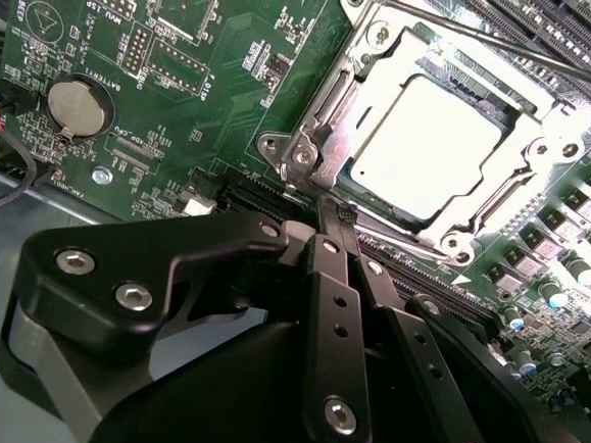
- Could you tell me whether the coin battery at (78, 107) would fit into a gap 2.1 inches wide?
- yes
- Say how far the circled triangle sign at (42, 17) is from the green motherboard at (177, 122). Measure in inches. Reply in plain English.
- About 2.1 inches, straight-line.
